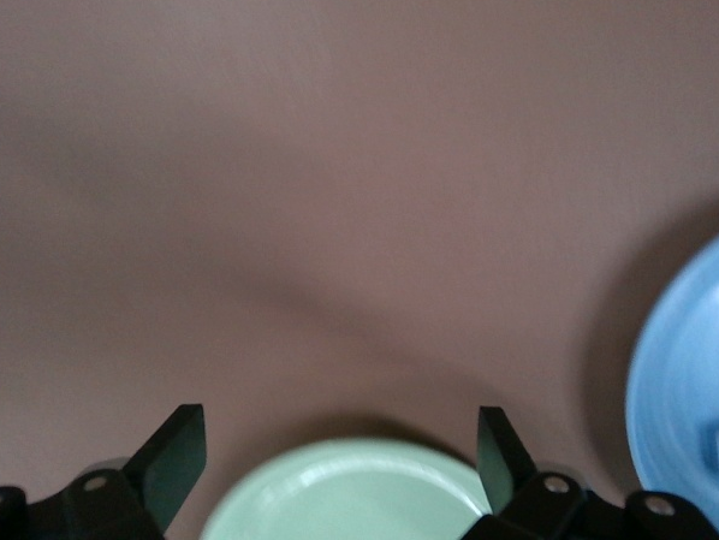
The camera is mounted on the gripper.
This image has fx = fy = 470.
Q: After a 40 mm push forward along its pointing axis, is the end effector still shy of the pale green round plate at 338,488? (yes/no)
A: yes
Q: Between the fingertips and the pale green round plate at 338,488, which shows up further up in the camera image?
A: the fingertips
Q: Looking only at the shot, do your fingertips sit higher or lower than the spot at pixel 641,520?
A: higher
